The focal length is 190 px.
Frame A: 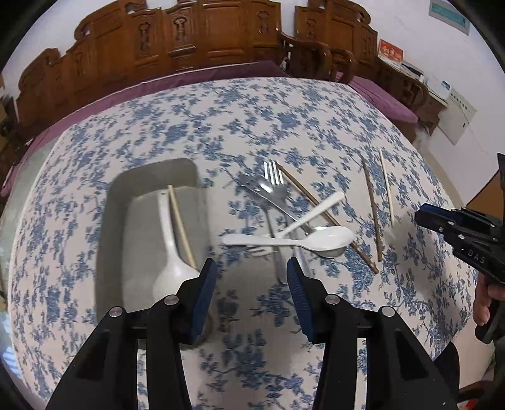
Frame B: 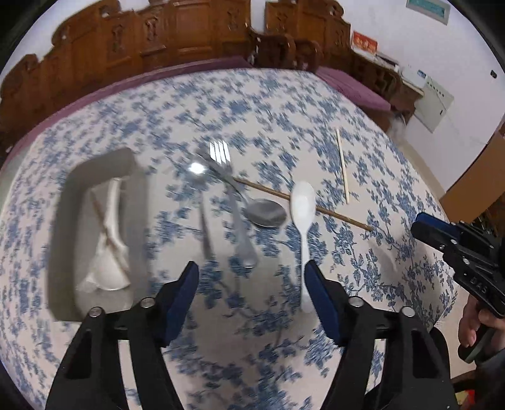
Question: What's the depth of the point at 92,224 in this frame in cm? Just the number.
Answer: 19.8

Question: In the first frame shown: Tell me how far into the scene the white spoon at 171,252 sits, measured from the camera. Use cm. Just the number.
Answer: 20.0

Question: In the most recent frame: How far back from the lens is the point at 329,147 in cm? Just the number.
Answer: 32.1

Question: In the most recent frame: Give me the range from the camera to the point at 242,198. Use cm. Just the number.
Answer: 24.3

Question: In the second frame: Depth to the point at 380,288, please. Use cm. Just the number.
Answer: 19.4

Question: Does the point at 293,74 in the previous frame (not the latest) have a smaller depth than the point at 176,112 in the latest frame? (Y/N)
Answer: N.

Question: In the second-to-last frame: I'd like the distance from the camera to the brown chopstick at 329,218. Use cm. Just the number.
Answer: 24.9

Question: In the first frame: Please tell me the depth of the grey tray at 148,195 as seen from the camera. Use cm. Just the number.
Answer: 25.3

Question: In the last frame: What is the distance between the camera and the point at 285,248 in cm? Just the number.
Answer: 21.4

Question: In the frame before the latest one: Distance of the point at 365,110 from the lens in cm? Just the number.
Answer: 44.7

